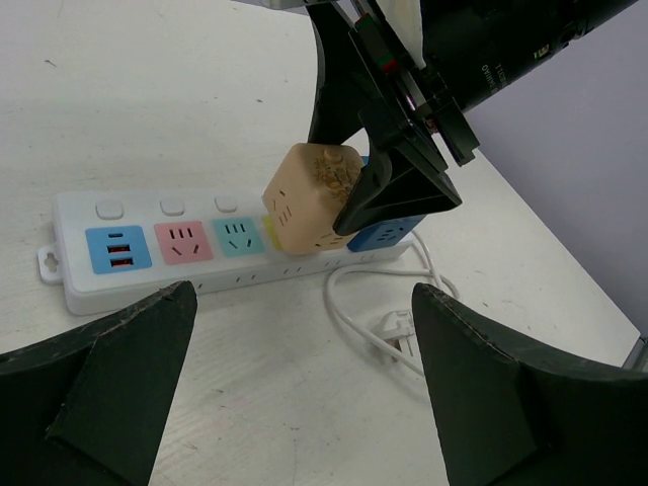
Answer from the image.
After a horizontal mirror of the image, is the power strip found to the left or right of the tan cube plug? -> Right
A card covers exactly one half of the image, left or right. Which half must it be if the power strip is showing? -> Right
